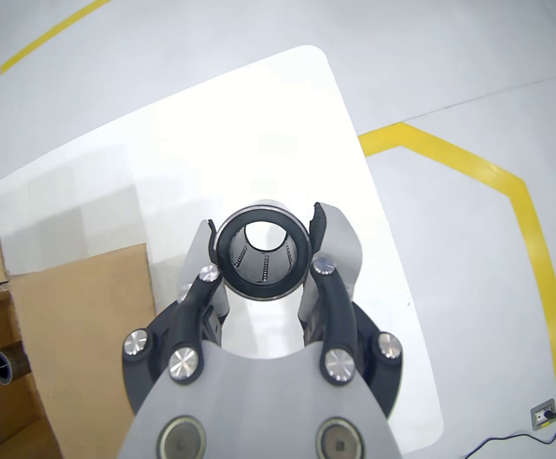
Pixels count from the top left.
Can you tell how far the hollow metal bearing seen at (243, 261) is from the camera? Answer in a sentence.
By my estimate, the hollow metal bearing seen at (243, 261) is 12 centimeters from the camera.
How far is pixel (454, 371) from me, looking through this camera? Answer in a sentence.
The distance from the camera to pixel (454, 371) is 74 centimeters.
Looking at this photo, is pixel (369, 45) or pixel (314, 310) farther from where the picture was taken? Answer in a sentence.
Of pixel (369, 45) and pixel (314, 310), the camera is farther from pixel (369, 45).
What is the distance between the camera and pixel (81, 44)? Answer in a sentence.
The distance between the lens and pixel (81, 44) is 118 centimeters.
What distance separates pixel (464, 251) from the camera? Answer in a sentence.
The range from the camera to pixel (464, 251) is 77 centimeters.
